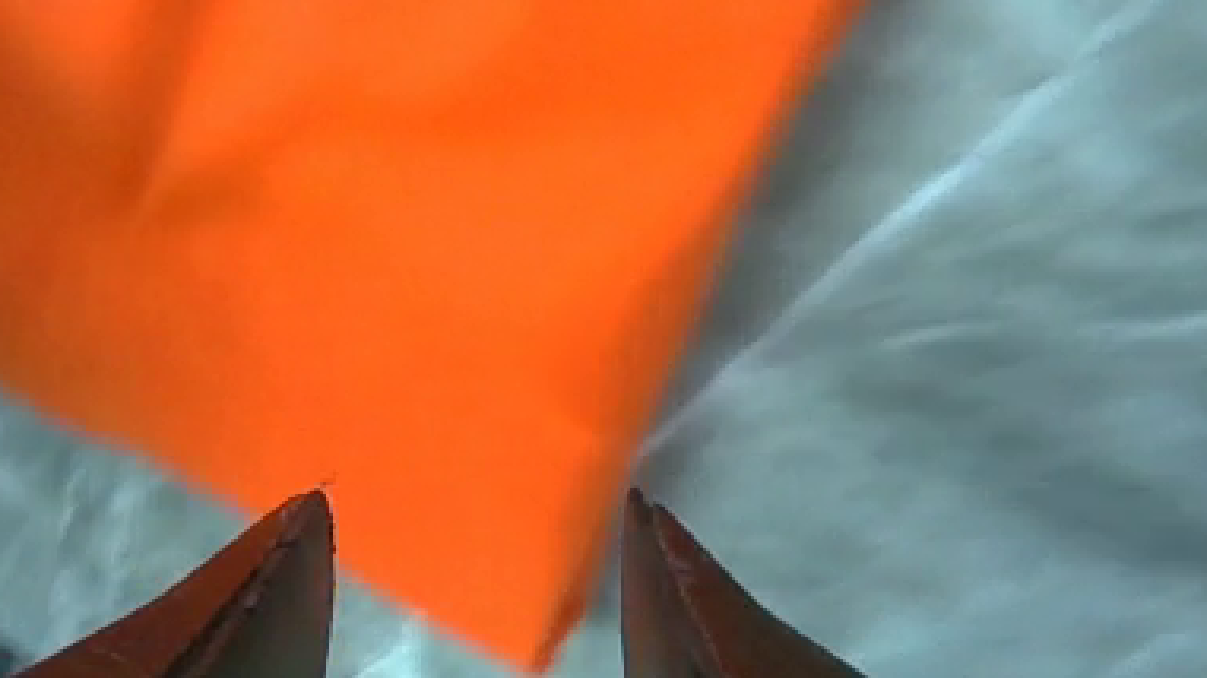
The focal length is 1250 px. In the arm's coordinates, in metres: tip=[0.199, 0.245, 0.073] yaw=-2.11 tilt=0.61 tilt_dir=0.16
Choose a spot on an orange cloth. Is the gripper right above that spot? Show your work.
Orange cloth: pixel (277, 30)
Going straight down, the gripper lands at: (598, 395)
Error right in the picture: about -0.053 m
Error up in the picture: about 0.049 m
Picture right, in the arm's axes = (cos(yaw), sin(yaw)) = (cos(-2.11), sin(-2.11)) = (-0.513, -0.858)
Picture up, in the arm's axes = (-sin(yaw), cos(yaw)) = (0.858, -0.513)
Move = error right * picture right + error up * picture up = -0.053 * (-0.513, -0.858) + 0.049 * (0.858, -0.513) = (0.069, 0.020) m
Target = tip + move = (0.199, 0.245) + (0.069, 0.020) = (0.268, 0.265) m
Length of the move = sqrt(0.069^2 + 0.020^2) = 0.072 m
Lined up (within 0.02 m)? 0.072 >= 0.02, so no
